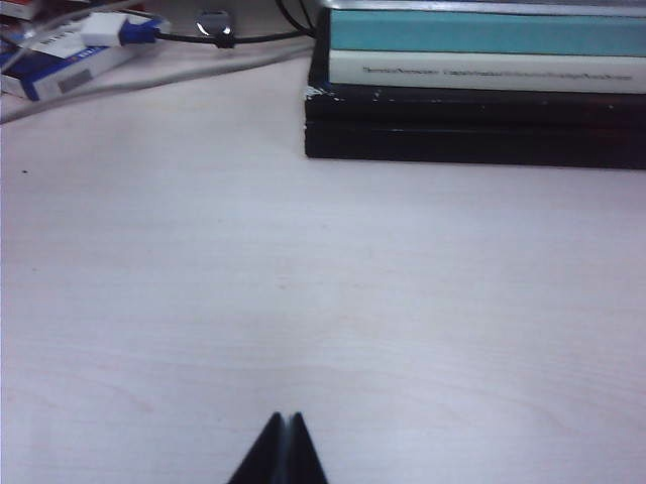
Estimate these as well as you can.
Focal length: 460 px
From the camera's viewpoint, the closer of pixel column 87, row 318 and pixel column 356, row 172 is pixel column 87, row 318.
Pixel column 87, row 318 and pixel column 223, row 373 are 9cm apart.
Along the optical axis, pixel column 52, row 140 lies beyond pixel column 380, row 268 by 11cm.
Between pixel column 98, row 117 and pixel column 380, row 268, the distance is 32cm.
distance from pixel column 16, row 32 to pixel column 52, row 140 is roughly 28cm
